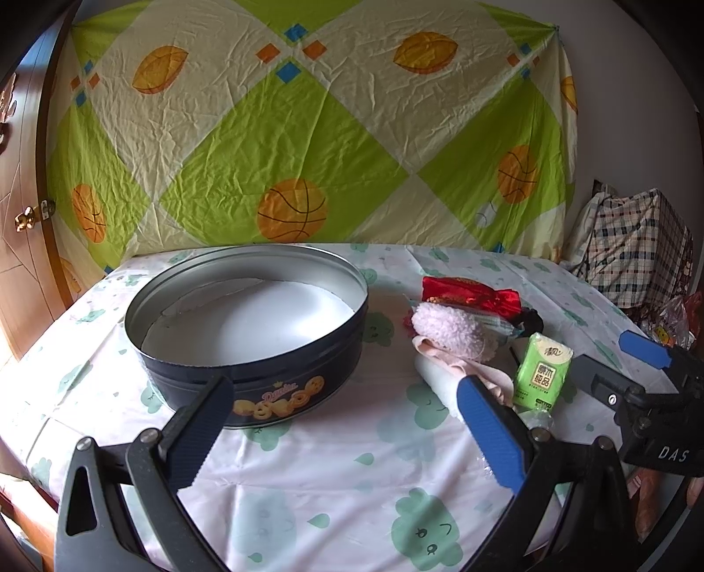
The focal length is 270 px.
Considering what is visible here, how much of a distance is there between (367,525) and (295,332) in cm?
21.8

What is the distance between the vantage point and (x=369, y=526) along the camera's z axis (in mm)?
126

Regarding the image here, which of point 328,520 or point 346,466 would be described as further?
point 346,466

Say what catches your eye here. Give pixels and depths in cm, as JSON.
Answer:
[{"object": "round dark-blue cookie tin", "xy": [247, 325], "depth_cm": 30.9}]

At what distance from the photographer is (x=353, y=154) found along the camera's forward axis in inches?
18.41

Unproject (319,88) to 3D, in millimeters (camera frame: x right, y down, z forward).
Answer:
(-46, -399, 389)

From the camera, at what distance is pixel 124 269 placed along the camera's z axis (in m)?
0.474

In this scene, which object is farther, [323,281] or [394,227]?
[394,227]

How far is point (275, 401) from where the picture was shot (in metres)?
0.188

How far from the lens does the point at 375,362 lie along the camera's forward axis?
268 millimetres

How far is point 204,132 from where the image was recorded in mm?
401

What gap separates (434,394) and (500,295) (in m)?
0.136

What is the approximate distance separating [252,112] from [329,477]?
561 millimetres

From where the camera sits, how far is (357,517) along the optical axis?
132 mm

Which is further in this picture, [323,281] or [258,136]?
[258,136]

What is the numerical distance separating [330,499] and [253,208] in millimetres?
514

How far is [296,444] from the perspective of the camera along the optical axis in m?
0.183

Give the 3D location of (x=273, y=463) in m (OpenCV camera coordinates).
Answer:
(-0.051, 0.119, 0.166)
